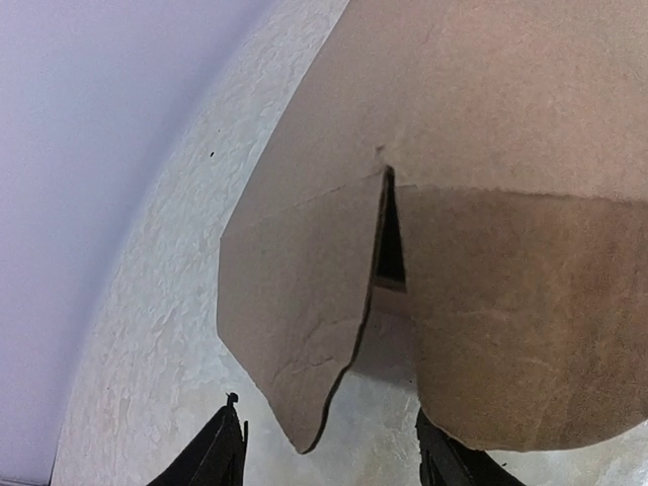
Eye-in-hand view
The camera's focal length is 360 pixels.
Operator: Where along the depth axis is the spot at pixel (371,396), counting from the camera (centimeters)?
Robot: 18.6 centimeters
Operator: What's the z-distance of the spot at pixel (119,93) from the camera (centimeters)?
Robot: 45.9 centimeters
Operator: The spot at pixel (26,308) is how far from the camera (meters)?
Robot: 0.403 meters
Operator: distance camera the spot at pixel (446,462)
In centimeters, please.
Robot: 6.9 centimeters
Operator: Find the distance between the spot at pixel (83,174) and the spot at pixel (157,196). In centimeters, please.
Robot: 13.0 centimeters
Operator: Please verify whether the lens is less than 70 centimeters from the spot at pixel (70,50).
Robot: yes
